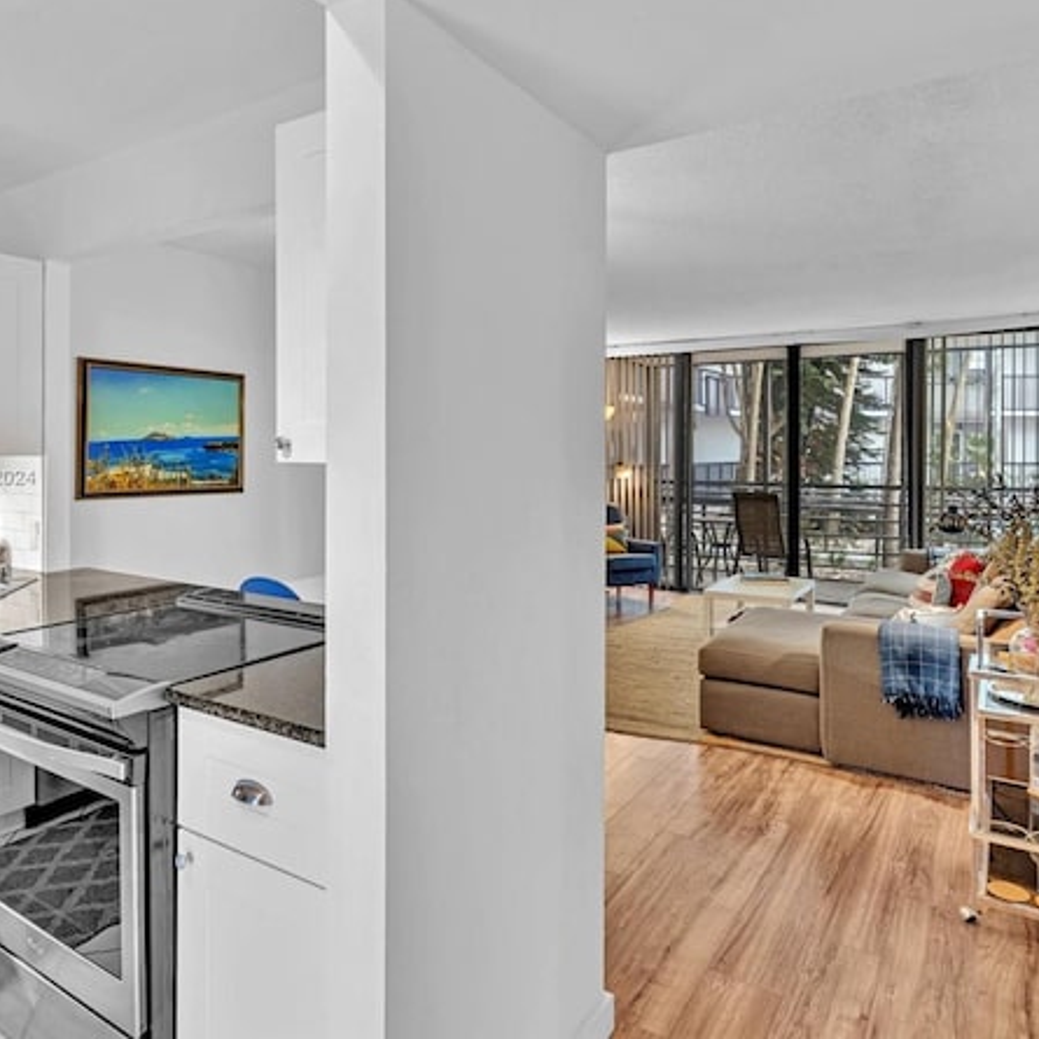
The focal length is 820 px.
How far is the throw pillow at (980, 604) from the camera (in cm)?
353.9
